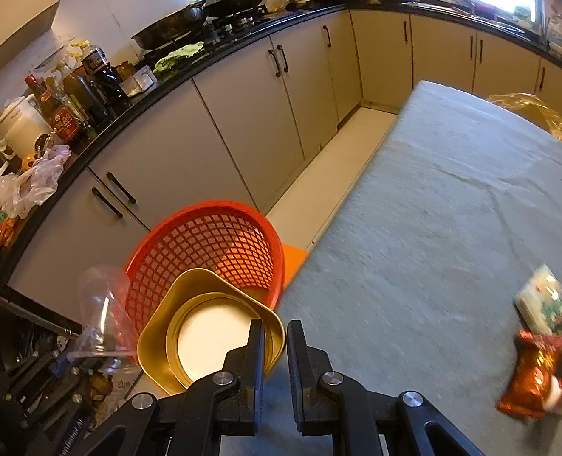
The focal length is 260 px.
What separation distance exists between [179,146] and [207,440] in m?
0.79

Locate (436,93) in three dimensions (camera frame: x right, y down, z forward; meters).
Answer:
(0.280, -0.254, 0.365)

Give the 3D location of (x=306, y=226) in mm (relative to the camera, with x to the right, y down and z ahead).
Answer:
(113, -6, 1152)

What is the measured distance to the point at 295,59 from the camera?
95.5 centimetres

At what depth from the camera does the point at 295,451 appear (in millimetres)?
137

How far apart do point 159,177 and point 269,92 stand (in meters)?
0.54

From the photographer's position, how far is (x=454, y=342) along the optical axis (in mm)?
159

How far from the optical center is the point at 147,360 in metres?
0.12

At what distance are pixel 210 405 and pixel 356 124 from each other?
1703mm

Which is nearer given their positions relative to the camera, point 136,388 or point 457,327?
point 457,327

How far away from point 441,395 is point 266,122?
102.9 centimetres

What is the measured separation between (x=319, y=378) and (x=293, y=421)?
0.388 ft

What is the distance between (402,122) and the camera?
324 mm

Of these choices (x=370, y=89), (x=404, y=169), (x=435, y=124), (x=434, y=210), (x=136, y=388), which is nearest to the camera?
(x=434, y=210)

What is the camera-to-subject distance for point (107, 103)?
59.8 centimetres

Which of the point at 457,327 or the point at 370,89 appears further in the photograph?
the point at 370,89

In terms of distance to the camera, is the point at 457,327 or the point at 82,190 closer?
the point at 457,327

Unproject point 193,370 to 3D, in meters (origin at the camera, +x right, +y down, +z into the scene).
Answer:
(-0.049, 0.078, 0.123)

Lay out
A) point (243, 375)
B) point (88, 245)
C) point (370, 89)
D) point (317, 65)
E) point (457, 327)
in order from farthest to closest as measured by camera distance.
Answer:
point (370, 89) > point (317, 65) > point (88, 245) > point (457, 327) > point (243, 375)

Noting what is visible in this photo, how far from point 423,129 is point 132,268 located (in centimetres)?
42.8

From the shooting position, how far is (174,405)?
0.208 ft

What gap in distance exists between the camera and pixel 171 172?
0.74m

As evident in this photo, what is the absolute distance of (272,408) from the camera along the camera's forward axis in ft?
0.53
